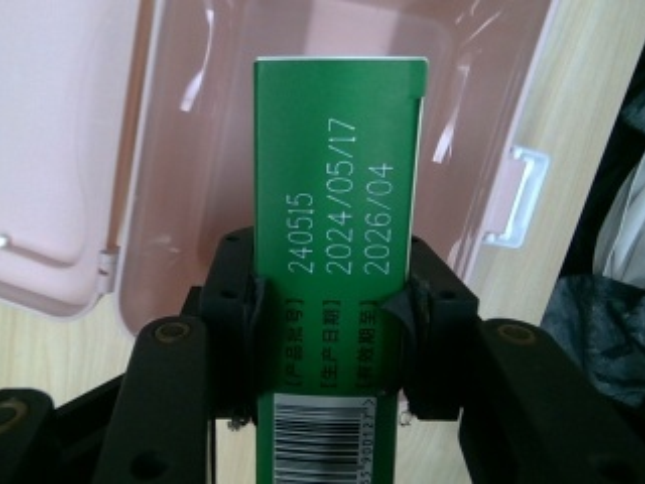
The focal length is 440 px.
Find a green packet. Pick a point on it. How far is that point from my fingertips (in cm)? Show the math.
Where the fingertips would meet: at (319, 267), depth ~ 11.2 cm
Green packet: at (337, 105), depth ~ 7.6 cm
Forward = object depth - fingertip depth = 7.6 - 11.2 = -3.6 cm
Right of the fingertips ~ 0.0 cm
Down from the fingertips ~ -3.0 cm
Straight-line distance = sqrt(forward**2 + right**2 + down**2) = sqrt((-3.6)**2 + 0.0**2 + (-3.0)**2) = 4.7 cm
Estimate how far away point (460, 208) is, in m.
0.308
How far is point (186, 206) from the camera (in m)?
0.304
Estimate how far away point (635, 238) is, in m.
0.355
